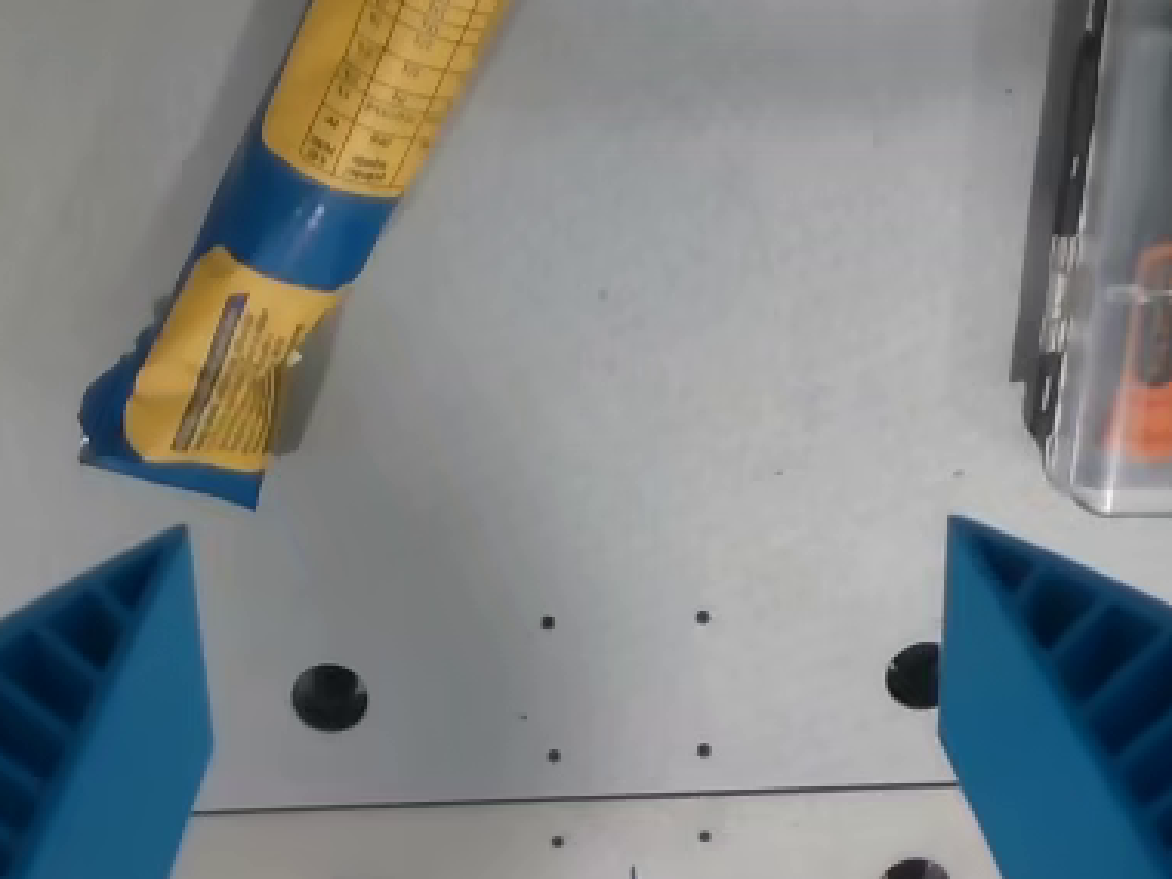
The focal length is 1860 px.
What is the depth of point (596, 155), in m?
0.389
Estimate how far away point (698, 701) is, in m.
0.448
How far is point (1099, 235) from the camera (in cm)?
38.2
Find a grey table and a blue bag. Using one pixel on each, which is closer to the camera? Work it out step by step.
Grey table: pixel (763, 316), depth ≈ 40.5 cm
Blue bag: pixel (346, 137), depth ≈ 35.0 cm
Depths: 35.0 < 40.5
Closer: blue bag
